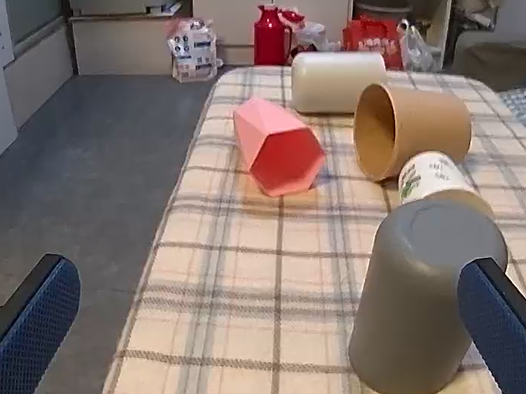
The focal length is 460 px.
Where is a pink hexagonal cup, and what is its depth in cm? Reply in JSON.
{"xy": [282, 152], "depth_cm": 38.5}
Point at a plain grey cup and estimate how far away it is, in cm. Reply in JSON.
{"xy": [411, 341], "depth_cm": 20.3}
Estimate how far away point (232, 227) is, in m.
0.362
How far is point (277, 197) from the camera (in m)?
0.400
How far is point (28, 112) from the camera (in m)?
1.666
